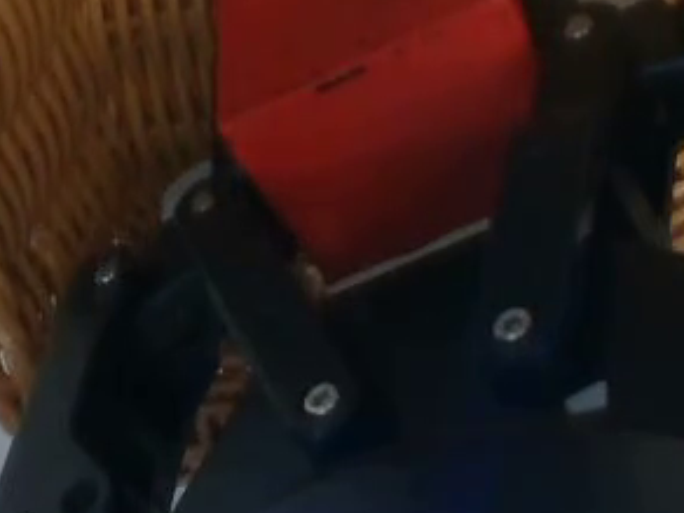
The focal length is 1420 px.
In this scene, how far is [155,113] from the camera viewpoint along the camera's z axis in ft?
0.974

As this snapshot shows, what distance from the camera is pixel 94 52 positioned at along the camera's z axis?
0.932 feet

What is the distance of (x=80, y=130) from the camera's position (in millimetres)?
284

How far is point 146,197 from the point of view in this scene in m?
0.307
